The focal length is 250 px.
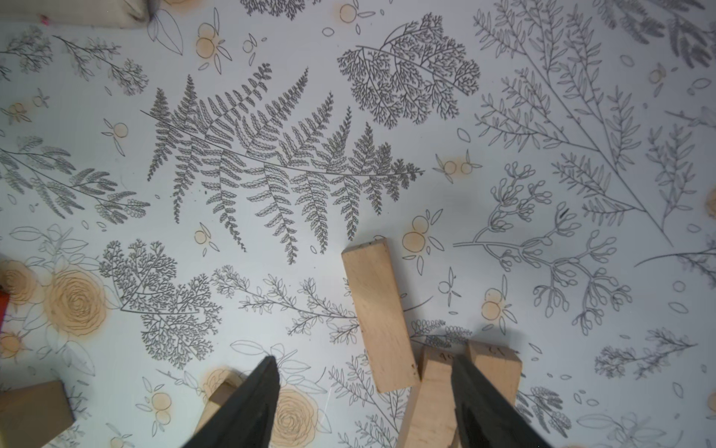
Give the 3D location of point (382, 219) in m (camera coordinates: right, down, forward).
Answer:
(0.013, -0.003, 0.146)

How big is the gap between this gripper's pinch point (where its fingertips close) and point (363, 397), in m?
0.08

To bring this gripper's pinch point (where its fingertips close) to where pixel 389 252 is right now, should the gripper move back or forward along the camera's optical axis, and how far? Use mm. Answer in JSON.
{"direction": "forward", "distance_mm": 52}

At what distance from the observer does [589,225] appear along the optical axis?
14.1 centimetres

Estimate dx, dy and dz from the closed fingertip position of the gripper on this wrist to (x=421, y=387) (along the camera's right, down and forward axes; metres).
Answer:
(0.033, 0.034, 0.045)

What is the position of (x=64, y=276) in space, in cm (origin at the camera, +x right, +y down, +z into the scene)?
(-18.7, 3.0, 15.7)

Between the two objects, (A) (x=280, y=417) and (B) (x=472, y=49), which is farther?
(A) (x=280, y=417)

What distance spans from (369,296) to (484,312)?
7.0cm

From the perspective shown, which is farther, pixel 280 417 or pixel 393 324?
pixel 280 417

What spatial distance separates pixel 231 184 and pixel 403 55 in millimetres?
120

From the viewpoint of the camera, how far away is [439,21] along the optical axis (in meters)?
0.14

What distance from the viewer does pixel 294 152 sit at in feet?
0.48

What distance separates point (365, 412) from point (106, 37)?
0.26m

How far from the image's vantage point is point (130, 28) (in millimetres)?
144

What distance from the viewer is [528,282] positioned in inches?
5.71

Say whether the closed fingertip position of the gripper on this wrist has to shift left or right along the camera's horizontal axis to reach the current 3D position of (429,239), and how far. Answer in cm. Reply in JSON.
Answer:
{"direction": "right", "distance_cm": 3.9}

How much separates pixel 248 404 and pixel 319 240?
0.09 meters

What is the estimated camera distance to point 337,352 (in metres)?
0.15

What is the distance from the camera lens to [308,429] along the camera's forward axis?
0.16 m

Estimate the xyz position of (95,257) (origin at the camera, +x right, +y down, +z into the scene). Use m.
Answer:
(-0.165, 0.019, 0.155)

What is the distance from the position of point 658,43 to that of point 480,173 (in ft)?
0.36

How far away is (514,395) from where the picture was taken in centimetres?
13.6

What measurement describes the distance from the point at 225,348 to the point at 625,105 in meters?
0.27

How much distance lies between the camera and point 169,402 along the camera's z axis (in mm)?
160
